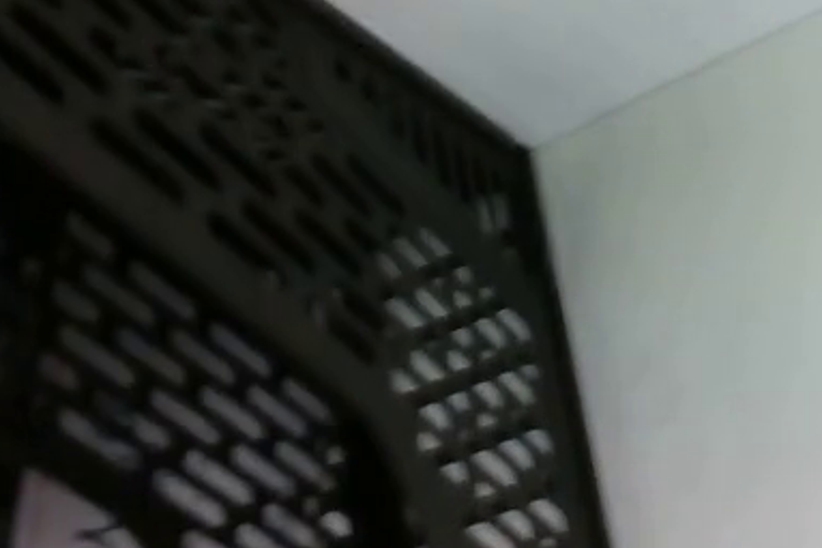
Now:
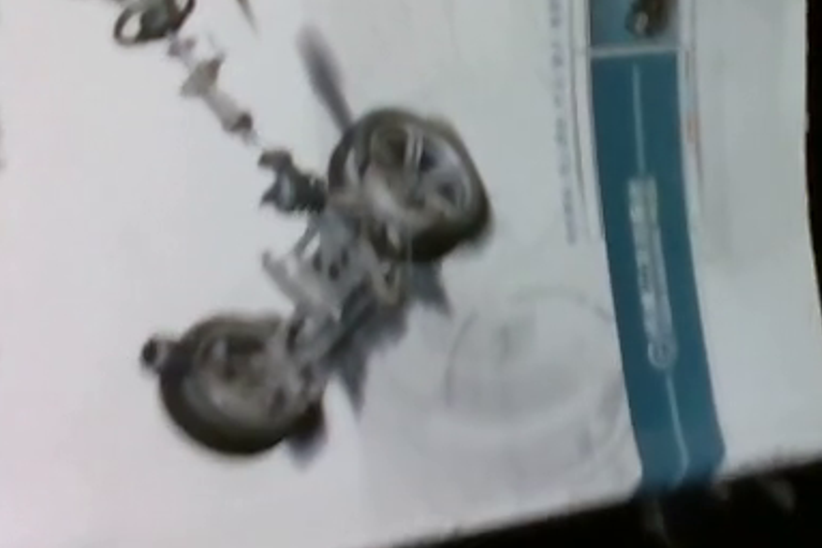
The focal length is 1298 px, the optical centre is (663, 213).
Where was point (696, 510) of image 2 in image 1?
out of view
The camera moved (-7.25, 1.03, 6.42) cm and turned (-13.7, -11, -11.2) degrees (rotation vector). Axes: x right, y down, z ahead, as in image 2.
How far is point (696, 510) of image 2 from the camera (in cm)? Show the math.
In image 1: out of view, so can't triangulate
Depth ≈ 31.2 cm
